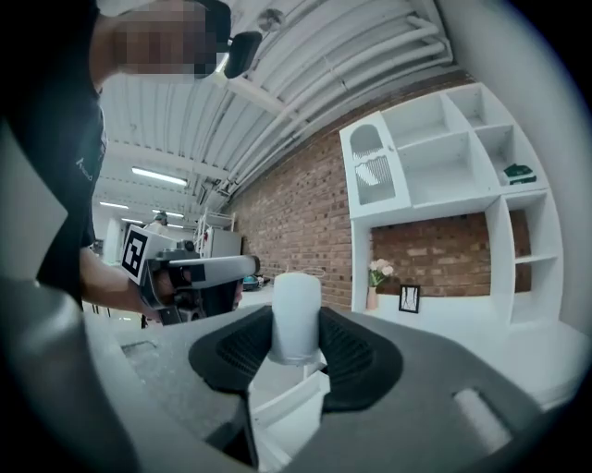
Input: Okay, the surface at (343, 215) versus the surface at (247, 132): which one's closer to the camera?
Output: surface at (343, 215)
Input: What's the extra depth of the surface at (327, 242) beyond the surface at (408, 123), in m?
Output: 0.59
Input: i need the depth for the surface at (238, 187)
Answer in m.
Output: 2.80
